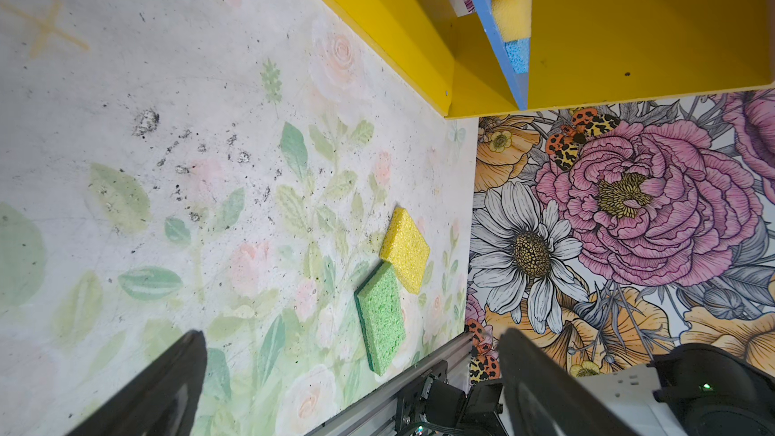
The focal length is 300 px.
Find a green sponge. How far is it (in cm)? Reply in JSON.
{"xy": [378, 297], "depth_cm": 37.7}
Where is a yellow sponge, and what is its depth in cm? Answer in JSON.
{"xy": [405, 251], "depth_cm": 43.7}
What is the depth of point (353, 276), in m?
0.364
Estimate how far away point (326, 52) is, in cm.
31.9
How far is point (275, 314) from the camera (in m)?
0.270
